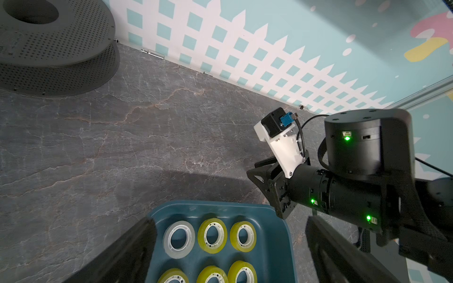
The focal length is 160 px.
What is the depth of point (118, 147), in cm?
27.0
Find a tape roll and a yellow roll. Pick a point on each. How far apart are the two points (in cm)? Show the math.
Tape roll: at (213, 248), depth ≈ 26.1 cm
Yellow roll: at (239, 266), depth ≈ 26.8 cm
Difference across the image ≈ 5.6 cm
Depth difference = 26.8 - 26.1 = 0.7 cm
Distance = √(difference across the image² + depth difference²) = √(5.6² + 0.7²) = 5.6 cm
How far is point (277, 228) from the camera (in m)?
0.304
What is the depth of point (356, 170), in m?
0.161
